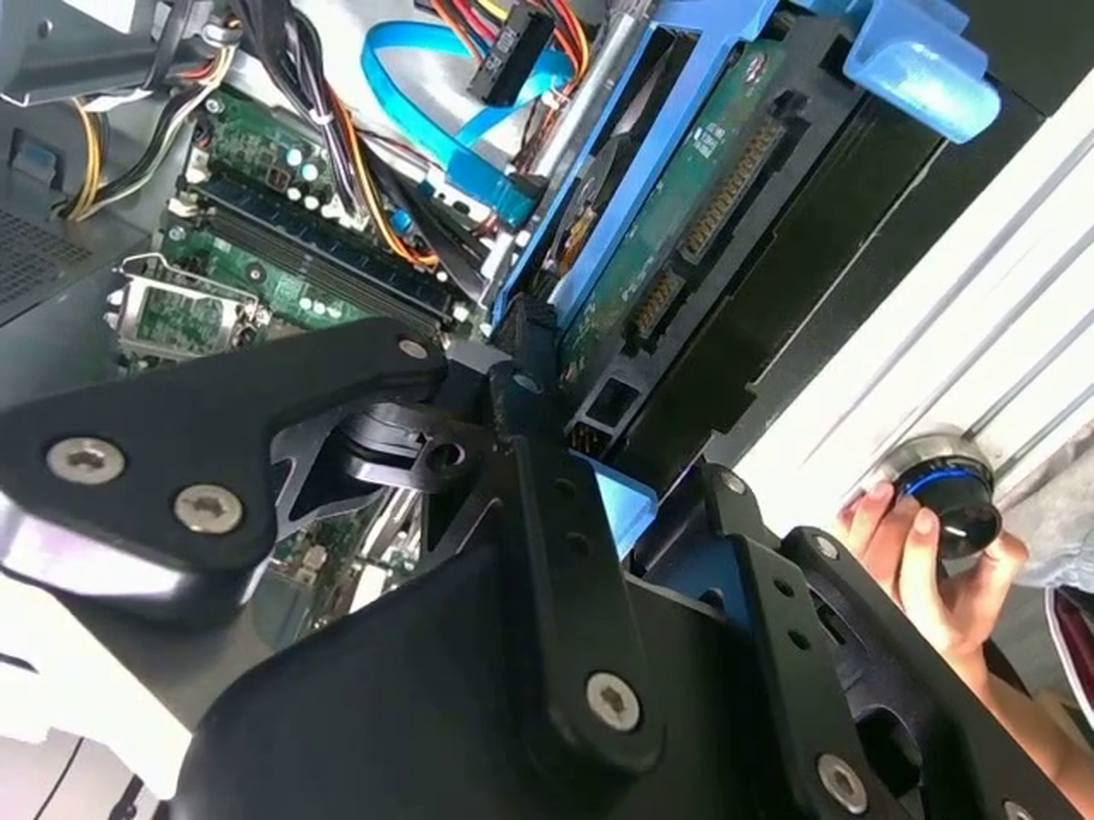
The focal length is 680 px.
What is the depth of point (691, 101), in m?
0.116
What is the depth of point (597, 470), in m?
0.118
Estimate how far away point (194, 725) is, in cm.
5.8
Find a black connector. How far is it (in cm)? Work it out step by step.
Pixel: (525, 33)
Edges: (493, 45), (532, 67)
Size in pixels = sqrt((532 - 493)^2 + (67 - 45)^2) = 45 px
Real size: about 1.1 cm
Distance = focal length * real size / size in pixels = 680 * 1.1 / 45 = 16.6 cm
